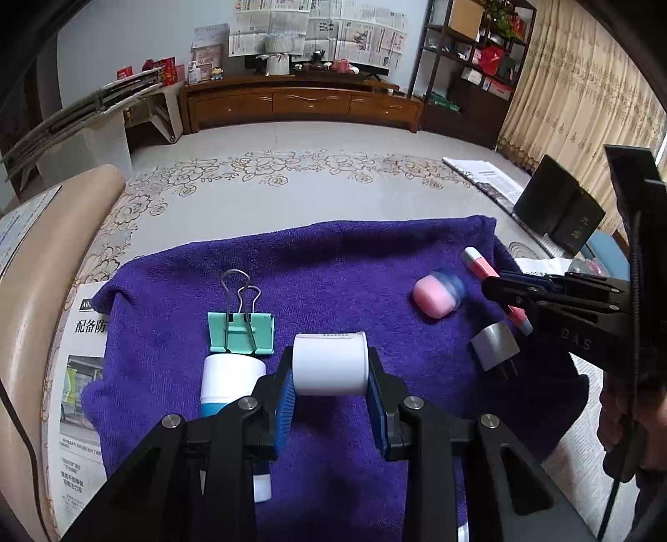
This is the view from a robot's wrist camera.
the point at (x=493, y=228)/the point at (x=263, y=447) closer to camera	the point at (x=263, y=447)
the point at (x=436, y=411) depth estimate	7 centimetres
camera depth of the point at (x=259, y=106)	137 centimetres
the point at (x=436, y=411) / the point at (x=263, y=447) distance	5 centimetres
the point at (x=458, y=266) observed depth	22 centimetres
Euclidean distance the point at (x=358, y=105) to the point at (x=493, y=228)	182 centimetres
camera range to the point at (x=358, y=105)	150 centimetres
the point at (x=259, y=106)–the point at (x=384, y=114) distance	92 centimetres
